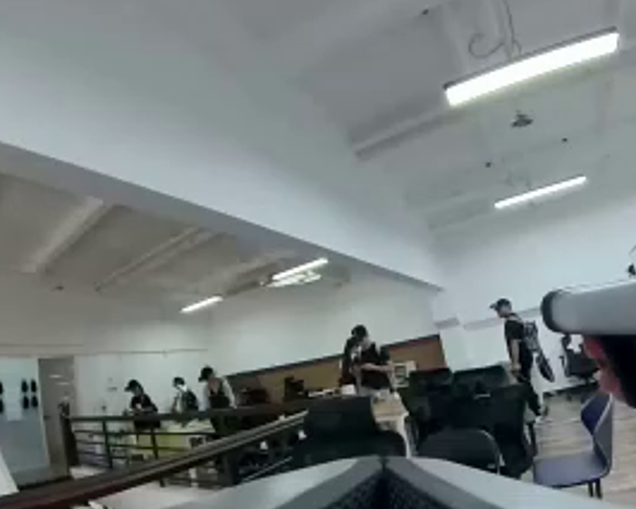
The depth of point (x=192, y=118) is 1.89 metres.
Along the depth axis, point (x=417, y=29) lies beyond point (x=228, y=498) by 2.45 metres.
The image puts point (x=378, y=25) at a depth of 2.49 metres.
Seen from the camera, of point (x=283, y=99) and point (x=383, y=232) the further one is point (x=383, y=232).
